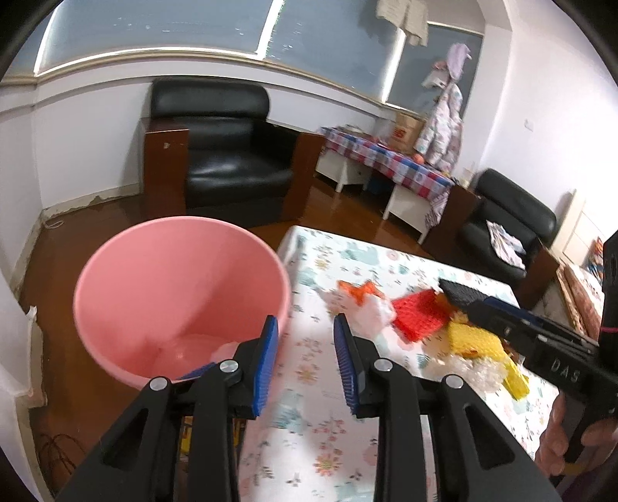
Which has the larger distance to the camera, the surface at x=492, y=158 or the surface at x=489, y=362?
The surface at x=492, y=158.
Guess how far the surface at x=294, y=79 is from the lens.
1.45 meters.
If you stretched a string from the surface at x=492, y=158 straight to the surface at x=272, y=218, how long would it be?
1.97 meters.
